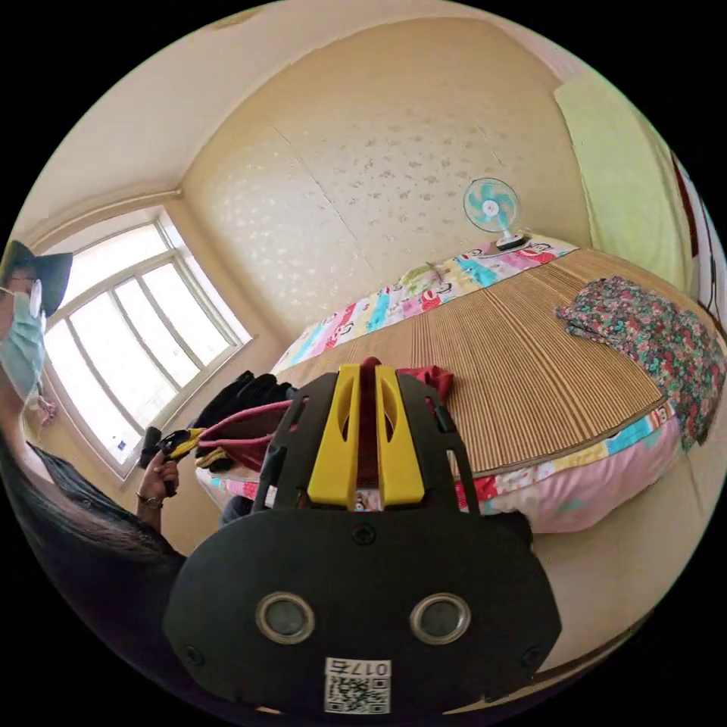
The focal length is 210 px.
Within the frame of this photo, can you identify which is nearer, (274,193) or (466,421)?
(466,421)

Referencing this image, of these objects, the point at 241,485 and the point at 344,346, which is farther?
the point at 344,346

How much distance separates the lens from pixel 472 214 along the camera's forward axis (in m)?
1.138

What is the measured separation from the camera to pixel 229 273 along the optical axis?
6.497ft

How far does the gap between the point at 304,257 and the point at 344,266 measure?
399 mm

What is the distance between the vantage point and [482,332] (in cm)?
66.3

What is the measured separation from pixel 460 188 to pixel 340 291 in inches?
52.19

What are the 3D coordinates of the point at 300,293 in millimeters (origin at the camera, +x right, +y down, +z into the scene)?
(-620, -736, 1967)

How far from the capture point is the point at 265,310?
2.180 m

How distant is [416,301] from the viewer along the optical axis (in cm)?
120.3

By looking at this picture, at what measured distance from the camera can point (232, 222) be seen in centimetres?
161.1

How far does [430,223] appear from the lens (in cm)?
132.0

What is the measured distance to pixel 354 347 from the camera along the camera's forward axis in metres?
1.150

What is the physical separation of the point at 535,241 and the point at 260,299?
2517mm

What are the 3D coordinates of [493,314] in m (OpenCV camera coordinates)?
(0.490, -0.201, 0.694)

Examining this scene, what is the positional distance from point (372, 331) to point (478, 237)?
113.1 cm

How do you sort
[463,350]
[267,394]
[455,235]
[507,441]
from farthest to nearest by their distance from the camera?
[455,235] > [267,394] > [463,350] > [507,441]

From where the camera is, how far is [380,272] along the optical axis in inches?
65.72

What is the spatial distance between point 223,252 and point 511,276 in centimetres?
261.6

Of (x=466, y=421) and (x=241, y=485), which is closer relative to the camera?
(x=466, y=421)

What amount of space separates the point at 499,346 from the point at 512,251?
0.975 metres

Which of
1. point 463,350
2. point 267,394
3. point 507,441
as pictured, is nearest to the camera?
point 507,441

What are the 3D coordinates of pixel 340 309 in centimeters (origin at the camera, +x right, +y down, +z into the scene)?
(-21.7, -56.3, 198.2)
